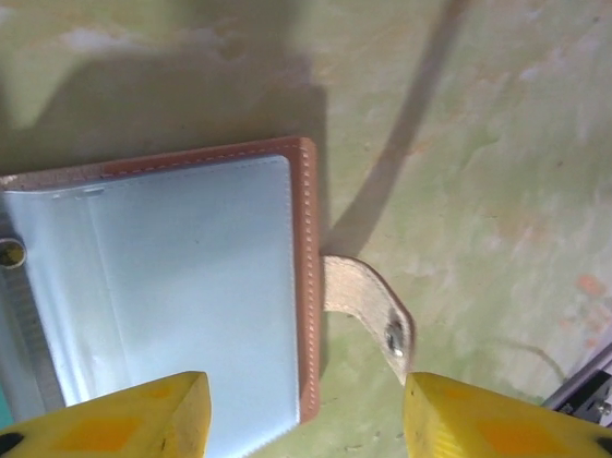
* **range pixel (421,175) to pixel (406,190) (mm):** 9
* **the green table at (519,134) depth estimate (mm):** 202
* **nearer item, pixel (421,175) vs pixel (260,245):** pixel (260,245)
* **deeper object, pixel (363,291) vs pixel (70,354):** pixel (363,291)
* **farther from camera (pixel (406,190) vs pixel (48,185)):** pixel (406,190)
* **pixel (40,434) z-depth (mm):** 65
